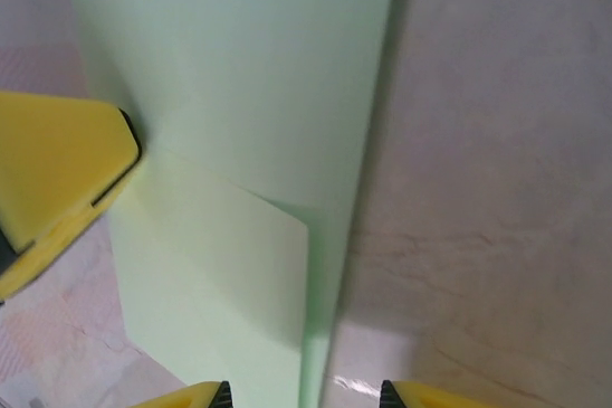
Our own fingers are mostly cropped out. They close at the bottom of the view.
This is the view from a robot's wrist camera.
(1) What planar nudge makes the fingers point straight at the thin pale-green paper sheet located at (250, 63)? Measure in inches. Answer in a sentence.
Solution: Go 0.4 inches left and 2.6 inches up.
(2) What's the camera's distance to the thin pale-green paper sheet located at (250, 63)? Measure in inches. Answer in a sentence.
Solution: The depth is 3.5 inches.
